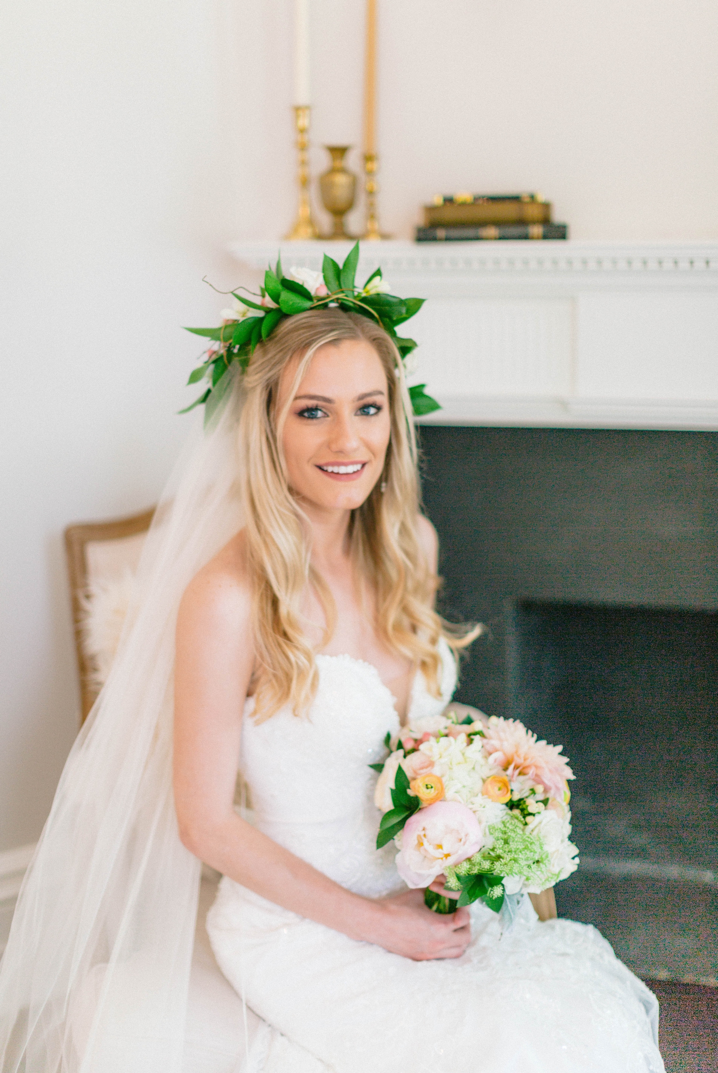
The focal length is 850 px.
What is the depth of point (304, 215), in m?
2.236
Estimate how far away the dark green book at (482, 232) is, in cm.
202.7
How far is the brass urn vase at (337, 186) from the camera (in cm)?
216.4
